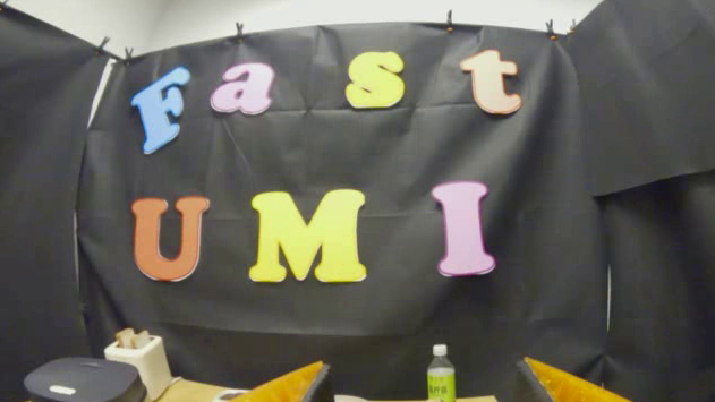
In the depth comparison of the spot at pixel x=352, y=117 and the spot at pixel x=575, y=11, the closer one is the spot at pixel x=352, y=117.
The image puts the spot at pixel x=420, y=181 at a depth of 110.9 cm.
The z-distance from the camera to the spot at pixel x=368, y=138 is 117.0 cm.
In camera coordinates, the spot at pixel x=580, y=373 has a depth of 84.6 cm.
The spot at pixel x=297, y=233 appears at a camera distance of 111.5 cm.
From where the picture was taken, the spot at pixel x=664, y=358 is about 59.7 cm away.
